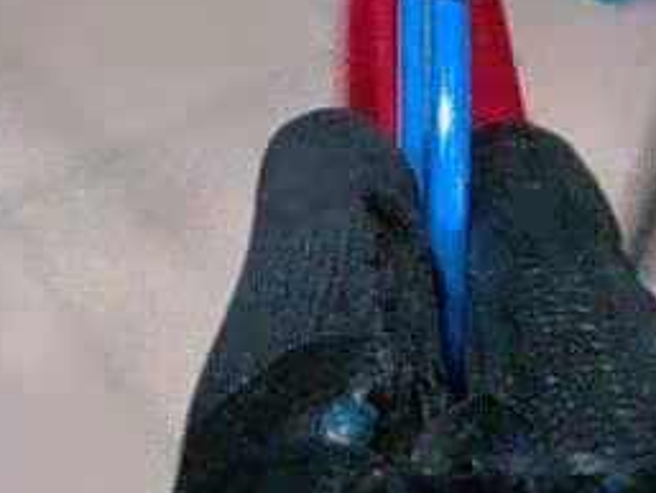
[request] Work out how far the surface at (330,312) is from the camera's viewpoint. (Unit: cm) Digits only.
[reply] 6.6
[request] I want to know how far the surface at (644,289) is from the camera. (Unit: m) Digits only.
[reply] 0.071
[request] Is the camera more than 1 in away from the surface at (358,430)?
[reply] yes
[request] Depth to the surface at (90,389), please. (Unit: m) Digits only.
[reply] 0.973
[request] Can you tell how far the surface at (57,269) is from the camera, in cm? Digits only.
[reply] 105.2
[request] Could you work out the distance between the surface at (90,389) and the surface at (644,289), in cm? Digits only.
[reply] 94.2
